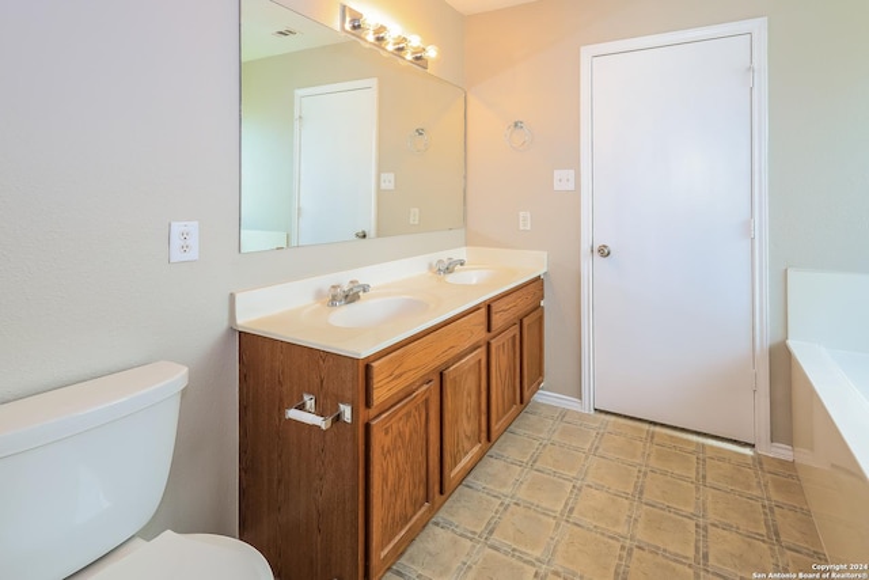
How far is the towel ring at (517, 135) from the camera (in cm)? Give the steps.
Edge pixels: (518, 120), (518, 150)
True size ≈ 17.3 cm
Apparent size = 150 - 120 = 30 px
Focal length ≈ 460 px
Distance from the camera = focal length * true size / apparent size = 460 * 17.3 / 30 = 265.3 cm
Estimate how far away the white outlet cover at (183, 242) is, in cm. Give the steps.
Edge pixels: (183, 221), (183, 262)
True size ≈ 11.8 cm
Apparent size = 262 - 221 = 41 px
Distance from the camera = focal length * true size / apparent size = 460 * 11.8 / 41 = 132.4 cm
